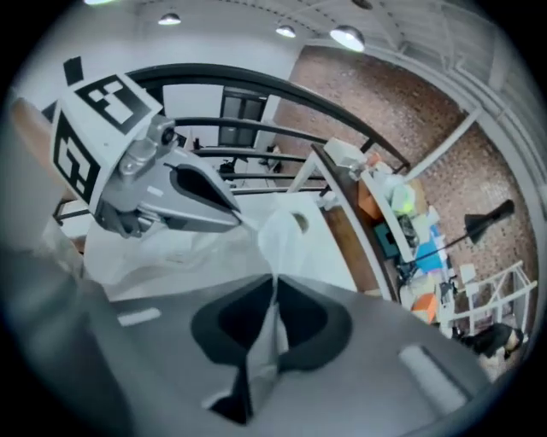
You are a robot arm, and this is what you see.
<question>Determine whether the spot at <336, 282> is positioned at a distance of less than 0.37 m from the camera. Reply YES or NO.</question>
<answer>YES</answer>
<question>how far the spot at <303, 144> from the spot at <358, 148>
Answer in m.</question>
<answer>1.86 m</answer>
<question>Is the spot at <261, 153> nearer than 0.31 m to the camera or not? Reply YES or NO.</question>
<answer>NO</answer>
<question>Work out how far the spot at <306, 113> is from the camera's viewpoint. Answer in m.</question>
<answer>3.37 m</answer>
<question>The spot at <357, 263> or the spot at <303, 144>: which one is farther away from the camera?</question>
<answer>the spot at <303, 144></answer>
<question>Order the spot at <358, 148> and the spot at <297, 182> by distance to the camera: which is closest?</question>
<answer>the spot at <297, 182></answer>
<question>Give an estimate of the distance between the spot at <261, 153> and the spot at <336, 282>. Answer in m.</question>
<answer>0.73 m</answer>
